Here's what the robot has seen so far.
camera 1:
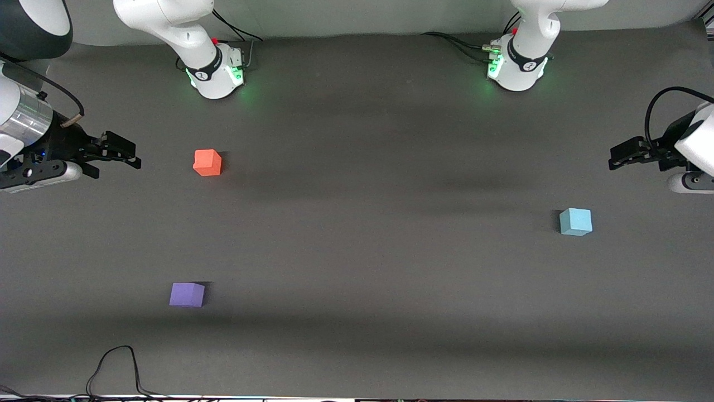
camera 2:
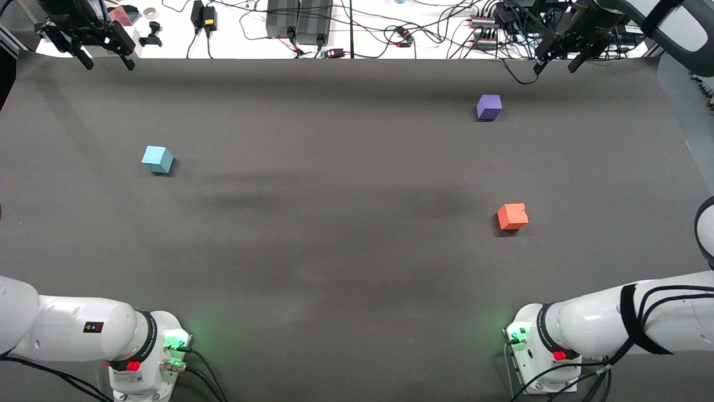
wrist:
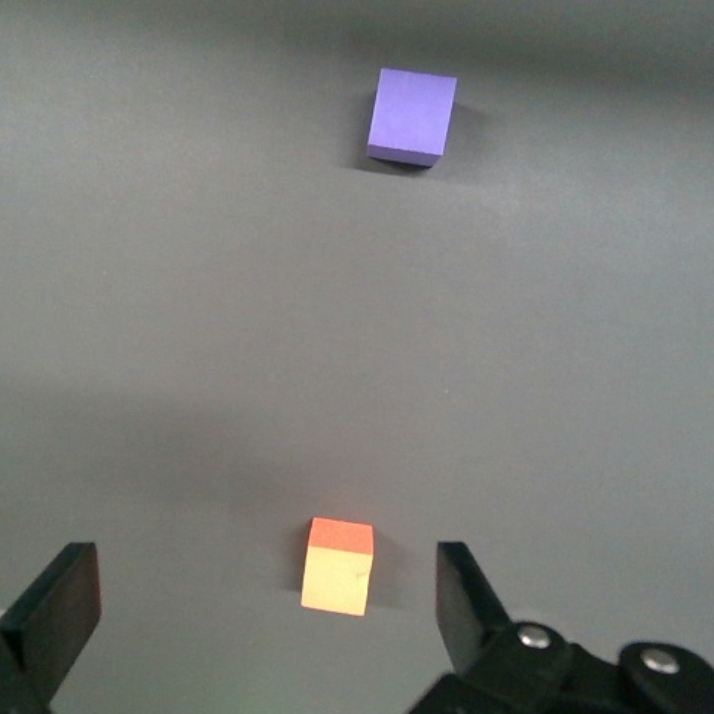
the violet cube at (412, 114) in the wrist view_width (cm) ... 6
